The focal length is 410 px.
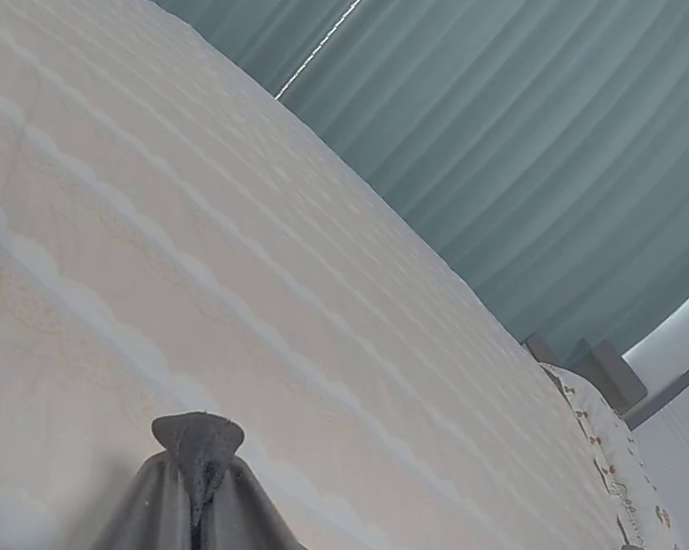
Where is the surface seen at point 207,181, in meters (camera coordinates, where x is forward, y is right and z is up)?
(0.302, -0.102, 0.072)

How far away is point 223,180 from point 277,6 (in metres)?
1.160

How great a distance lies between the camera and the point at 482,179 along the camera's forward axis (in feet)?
4.755

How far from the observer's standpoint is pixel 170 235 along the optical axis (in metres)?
0.211

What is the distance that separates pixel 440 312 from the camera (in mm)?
654

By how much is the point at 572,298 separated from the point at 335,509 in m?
1.754

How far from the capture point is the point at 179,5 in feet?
3.804

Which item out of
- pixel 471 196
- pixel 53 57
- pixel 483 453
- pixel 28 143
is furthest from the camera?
pixel 471 196

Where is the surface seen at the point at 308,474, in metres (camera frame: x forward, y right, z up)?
(0.176, -0.012, -0.087)

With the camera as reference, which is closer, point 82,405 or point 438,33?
point 82,405

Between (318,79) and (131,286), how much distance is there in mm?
1296

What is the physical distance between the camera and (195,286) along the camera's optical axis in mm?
199

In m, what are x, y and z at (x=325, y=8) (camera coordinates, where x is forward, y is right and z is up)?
(1.199, -0.009, 0.840)

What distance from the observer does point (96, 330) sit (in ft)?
0.426

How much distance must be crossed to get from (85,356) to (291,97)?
4.394 ft

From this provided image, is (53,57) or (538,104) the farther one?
(538,104)

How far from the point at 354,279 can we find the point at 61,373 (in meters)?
0.328

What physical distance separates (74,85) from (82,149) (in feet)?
0.299

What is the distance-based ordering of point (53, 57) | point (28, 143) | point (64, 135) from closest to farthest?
1. point (28, 143)
2. point (64, 135)
3. point (53, 57)

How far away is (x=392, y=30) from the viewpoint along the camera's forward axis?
4.065ft

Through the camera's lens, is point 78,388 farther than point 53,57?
No

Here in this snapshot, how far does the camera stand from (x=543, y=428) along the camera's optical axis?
74.8 cm

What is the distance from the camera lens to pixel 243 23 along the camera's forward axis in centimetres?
120.0
